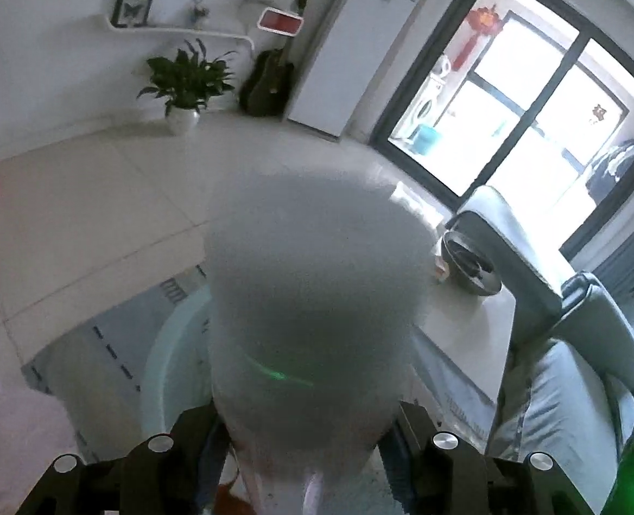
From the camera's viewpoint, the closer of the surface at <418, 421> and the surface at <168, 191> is the surface at <418, 421>.
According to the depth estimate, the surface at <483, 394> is 0.685 metres from the camera.
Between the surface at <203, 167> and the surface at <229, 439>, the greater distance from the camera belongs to the surface at <203, 167>.
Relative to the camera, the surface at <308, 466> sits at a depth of 0.081 metres.
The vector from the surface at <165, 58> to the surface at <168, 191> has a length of 0.742 metres.
